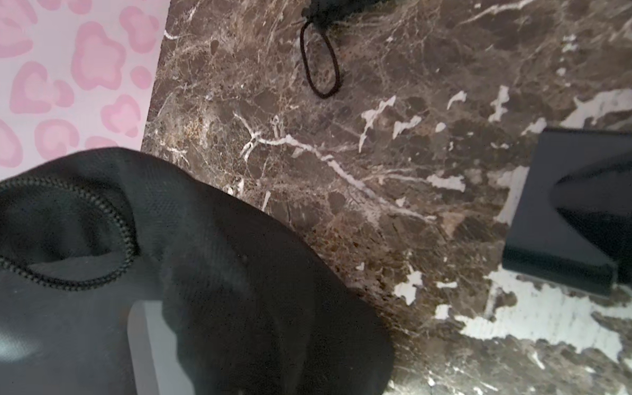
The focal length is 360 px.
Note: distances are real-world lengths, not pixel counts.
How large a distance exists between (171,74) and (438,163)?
1.224 feet

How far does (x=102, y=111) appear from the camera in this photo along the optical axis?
51.0 centimetres

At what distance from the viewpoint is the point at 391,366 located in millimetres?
241

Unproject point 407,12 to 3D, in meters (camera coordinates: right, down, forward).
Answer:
(0.063, -0.125, 0.277)

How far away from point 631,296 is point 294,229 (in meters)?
0.203

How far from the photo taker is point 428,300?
24.1cm

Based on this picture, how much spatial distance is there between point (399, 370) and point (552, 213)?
132 millimetres

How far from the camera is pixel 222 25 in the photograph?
40.8 centimetres

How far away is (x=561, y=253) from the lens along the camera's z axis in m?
0.168

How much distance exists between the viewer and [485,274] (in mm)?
226

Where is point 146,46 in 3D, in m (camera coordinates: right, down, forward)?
(-0.277, -0.228, 0.546)

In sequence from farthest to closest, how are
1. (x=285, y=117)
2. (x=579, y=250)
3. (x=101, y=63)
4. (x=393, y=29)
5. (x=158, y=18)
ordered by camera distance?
(x=158, y=18)
(x=101, y=63)
(x=285, y=117)
(x=393, y=29)
(x=579, y=250)

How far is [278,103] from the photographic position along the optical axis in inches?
13.32

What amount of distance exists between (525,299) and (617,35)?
0.134 m

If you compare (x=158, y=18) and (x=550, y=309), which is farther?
(x=158, y=18)

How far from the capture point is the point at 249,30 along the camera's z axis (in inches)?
14.89

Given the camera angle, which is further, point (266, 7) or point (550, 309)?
point (266, 7)

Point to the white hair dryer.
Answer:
[161, 388]
